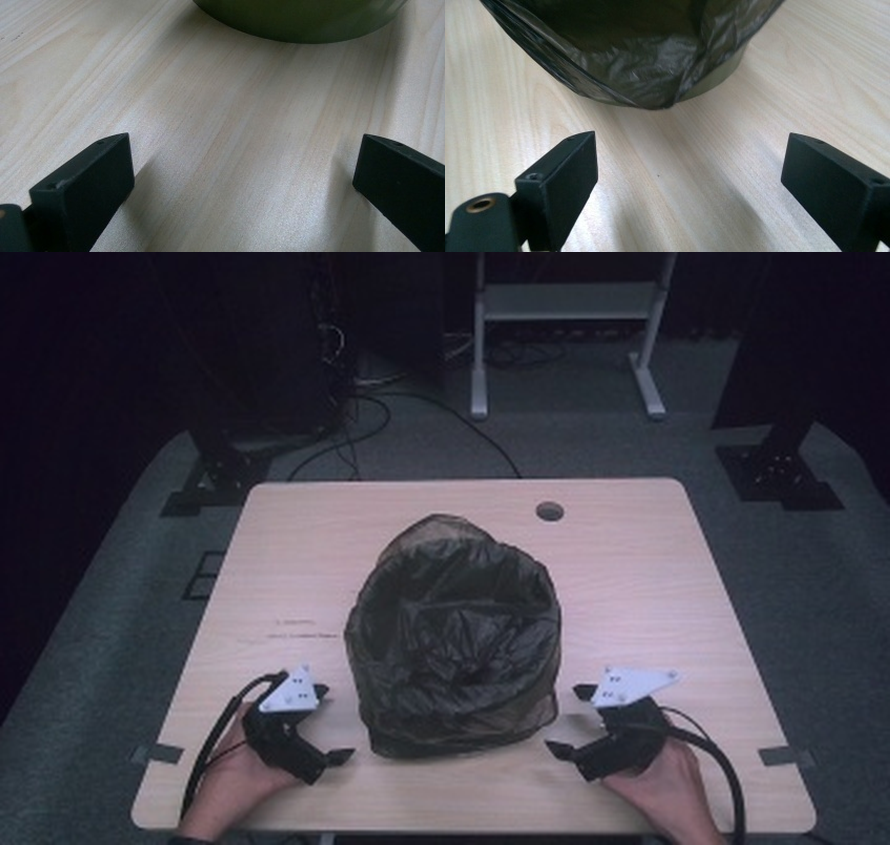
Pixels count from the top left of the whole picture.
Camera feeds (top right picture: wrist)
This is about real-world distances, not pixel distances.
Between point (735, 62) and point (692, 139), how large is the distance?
6.5cm

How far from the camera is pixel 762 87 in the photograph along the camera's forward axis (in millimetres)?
157

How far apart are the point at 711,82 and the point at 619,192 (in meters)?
0.09

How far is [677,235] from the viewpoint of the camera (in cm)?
10.9

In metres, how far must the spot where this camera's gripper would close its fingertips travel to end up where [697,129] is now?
0.03

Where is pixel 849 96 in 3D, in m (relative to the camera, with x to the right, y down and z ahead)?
(0.121, -0.020, 0.150)

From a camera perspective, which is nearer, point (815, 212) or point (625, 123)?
point (815, 212)

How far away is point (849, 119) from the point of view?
141mm

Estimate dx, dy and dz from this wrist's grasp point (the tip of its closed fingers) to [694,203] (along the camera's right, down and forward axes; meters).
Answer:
(0.005, 0.033, 0.005)

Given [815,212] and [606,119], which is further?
[606,119]

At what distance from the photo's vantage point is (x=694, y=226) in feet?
0.36

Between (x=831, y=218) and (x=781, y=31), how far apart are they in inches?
6.56

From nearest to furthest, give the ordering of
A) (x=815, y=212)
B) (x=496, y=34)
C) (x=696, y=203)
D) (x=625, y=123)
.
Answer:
1. (x=815, y=212)
2. (x=696, y=203)
3. (x=625, y=123)
4. (x=496, y=34)

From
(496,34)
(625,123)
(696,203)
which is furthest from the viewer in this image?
(496,34)

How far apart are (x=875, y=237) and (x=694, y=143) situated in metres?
0.09

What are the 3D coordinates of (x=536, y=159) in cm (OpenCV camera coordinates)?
(-7.7, 1.9, 13.3)

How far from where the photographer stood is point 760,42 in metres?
0.18

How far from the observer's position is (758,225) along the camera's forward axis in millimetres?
110

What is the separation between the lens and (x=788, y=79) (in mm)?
160

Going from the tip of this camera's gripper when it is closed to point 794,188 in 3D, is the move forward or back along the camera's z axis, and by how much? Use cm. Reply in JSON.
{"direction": "back", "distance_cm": 2.7}

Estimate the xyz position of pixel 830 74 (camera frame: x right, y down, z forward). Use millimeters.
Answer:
(117, -37, 162)

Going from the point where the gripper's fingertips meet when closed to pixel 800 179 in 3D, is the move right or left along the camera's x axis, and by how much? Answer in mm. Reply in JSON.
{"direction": "right", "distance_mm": 39}

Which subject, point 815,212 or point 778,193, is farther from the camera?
point 778,193

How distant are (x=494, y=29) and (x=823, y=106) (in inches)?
10.73

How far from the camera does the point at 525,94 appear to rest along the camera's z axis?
0.525 ft

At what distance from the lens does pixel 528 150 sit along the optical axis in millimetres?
136

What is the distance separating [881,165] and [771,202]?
0.07 meters
